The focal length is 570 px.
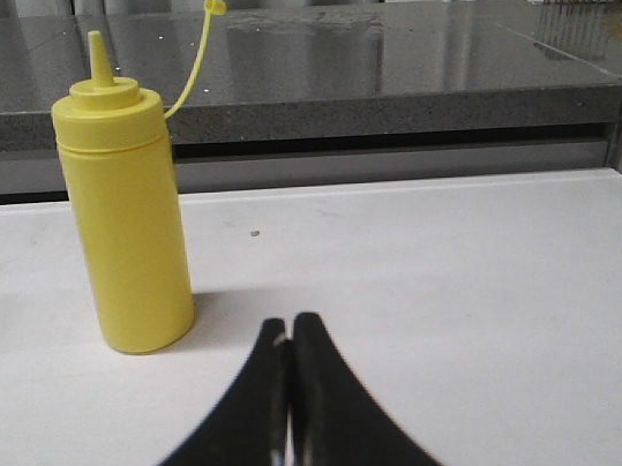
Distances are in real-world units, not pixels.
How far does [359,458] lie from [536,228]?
0.484 meters

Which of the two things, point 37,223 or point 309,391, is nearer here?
point 309,391

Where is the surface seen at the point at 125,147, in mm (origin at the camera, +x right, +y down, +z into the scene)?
(-103, -47, 309)

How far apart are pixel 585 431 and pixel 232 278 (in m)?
0.260

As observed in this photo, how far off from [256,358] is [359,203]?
1.536 feet

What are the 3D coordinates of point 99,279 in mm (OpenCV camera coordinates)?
(-132, 29, 354)

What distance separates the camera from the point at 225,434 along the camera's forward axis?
0.077 metres

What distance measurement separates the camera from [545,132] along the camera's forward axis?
0.609 meters

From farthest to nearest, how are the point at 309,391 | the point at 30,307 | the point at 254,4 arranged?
the point at 254,4 → the point at 30,307 → the point at 309,391

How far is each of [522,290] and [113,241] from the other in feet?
0.966

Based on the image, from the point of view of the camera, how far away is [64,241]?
1.682 ft

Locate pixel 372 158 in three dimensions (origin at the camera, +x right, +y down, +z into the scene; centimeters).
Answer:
(6.4, -7.8, 59.3)

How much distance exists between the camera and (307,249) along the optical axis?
1.614ft

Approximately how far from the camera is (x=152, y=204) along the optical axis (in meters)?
0.334

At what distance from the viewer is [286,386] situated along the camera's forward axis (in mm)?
95

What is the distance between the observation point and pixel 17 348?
1.269 ft

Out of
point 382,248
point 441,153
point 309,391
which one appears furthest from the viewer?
point 441,153

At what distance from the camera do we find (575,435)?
32.0 centimetres

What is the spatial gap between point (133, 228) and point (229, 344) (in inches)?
4.20

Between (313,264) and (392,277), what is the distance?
66mm

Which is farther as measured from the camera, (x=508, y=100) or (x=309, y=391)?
(x=508, y=100)

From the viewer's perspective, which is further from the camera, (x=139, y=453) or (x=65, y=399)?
(x=65, y=399)

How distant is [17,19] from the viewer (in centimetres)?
102.3
